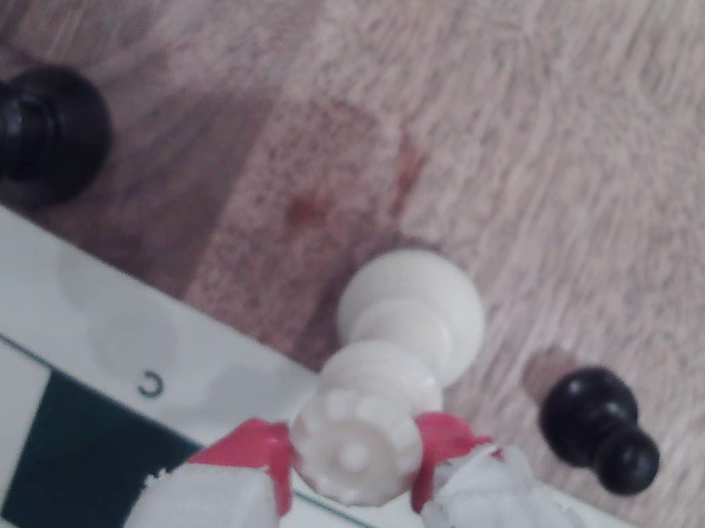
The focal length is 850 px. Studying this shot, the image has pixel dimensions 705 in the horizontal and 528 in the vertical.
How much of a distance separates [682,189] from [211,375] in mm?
95

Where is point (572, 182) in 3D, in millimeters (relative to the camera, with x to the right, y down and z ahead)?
(40, -15, 150)

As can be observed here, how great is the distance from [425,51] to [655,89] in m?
0.045

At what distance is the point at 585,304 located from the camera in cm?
15.2

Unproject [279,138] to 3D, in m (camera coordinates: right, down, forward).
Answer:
(-0.013, -0.022, 0.150)

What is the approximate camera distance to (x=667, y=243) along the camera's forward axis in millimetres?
151

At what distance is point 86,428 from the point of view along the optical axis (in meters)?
0.155

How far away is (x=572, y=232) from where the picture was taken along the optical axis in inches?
5.95

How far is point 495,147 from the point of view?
150mm

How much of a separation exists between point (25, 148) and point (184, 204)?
0.033 meters

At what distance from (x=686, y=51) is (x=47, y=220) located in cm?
12.7

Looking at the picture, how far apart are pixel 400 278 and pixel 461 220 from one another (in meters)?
0.019

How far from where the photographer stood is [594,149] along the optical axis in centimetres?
14.9

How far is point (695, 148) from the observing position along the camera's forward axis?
0.149m

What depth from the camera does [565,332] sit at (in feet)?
0.501

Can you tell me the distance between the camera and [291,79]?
0.488 feet

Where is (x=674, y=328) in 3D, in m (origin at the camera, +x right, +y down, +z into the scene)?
(0.062, 0.012, 0.153)

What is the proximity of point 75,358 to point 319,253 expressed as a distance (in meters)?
0.051
